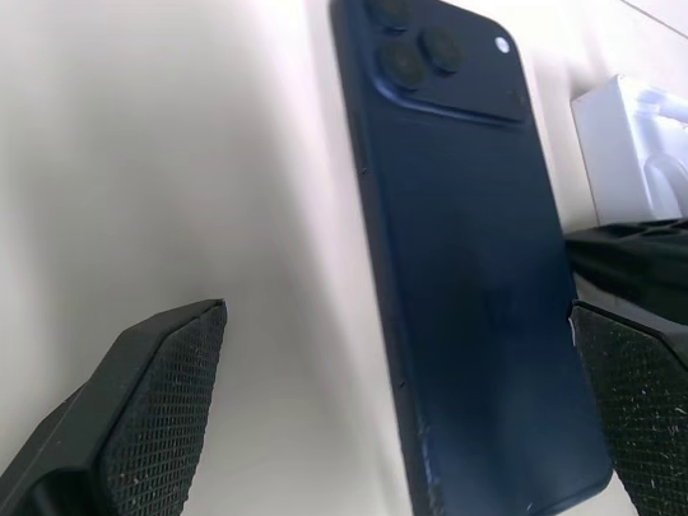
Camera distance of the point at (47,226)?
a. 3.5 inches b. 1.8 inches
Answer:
a.
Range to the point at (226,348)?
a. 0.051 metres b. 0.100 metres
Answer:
b.
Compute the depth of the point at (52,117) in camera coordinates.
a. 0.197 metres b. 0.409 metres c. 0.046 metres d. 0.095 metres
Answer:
d.
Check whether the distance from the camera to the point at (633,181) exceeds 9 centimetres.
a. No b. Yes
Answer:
b.
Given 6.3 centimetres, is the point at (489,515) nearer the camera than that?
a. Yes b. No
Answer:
b.
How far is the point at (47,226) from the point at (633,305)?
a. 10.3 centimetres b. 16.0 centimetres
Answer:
b.
